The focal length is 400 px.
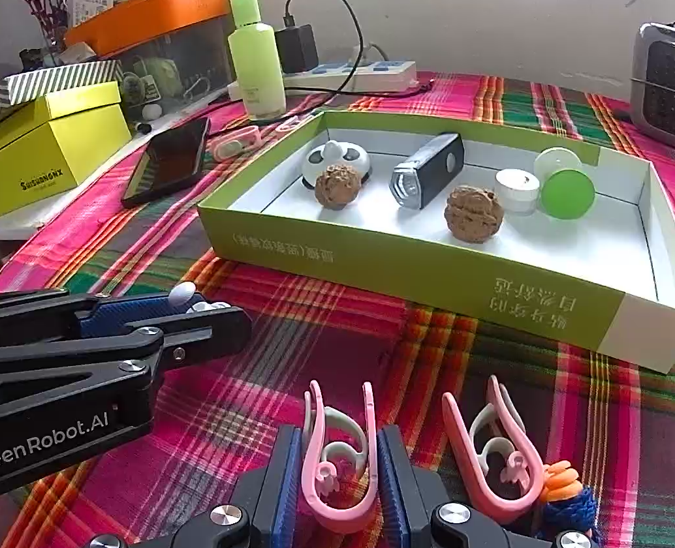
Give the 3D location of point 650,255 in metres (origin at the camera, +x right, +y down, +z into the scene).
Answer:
(0.178, -0.019, 0.179)

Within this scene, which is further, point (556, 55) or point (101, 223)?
point (556, 55)

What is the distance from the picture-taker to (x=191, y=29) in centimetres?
53.7

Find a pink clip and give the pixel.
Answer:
(337, 477)

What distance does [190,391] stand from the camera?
0.16 meters

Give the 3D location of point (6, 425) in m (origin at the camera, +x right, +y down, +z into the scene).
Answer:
(-0.068, 0.027, 0.057)

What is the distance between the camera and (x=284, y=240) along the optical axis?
0.620 feet

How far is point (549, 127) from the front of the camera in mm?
329

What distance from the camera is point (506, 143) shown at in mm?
245

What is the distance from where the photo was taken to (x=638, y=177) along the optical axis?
0.20m

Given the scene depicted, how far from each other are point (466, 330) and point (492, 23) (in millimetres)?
565

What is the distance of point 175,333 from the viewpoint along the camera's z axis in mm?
128

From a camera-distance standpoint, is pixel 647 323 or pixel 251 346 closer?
pixel 647 323

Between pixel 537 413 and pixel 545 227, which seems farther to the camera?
pixel 545 227

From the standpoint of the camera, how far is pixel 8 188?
0.42 metres

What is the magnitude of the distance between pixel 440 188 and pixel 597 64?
1.589 ft

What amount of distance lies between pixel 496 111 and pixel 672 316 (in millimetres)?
321

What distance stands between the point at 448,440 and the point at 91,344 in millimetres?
119
